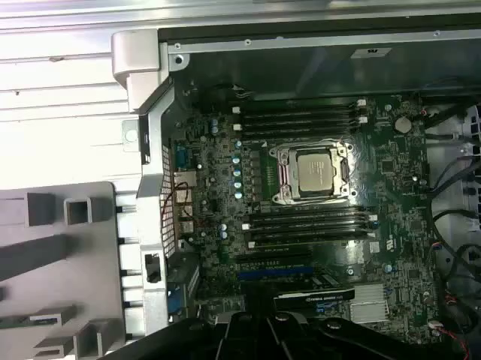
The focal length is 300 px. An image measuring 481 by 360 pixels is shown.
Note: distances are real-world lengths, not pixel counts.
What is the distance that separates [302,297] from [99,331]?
0.232 metres

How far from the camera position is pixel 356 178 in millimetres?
360

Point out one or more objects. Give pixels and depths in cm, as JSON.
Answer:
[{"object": "grey moulded tray", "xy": [45, 301], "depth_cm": 35.7}, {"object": "CPU socket", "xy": [312, 173], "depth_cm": 35.3}]

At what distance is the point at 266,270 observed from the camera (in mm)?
353

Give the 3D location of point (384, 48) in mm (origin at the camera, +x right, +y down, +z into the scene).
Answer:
(116, -109, 237)

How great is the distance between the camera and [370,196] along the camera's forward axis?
36.1 centimetres

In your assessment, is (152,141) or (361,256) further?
(361,256)

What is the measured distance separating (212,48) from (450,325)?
1.334ft

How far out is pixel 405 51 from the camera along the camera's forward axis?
24.3 cm

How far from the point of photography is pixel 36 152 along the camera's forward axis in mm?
370

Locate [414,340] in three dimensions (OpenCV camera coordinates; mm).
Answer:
(211, 191, 356)

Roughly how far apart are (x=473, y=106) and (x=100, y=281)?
1.674ft

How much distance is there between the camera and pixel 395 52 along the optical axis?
24.6cm

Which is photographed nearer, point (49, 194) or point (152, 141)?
point (152, 141)

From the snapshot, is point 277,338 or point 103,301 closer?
point 277,338

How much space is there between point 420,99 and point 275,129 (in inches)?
7.31

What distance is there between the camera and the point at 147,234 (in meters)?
0.203

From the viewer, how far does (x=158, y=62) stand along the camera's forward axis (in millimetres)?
208
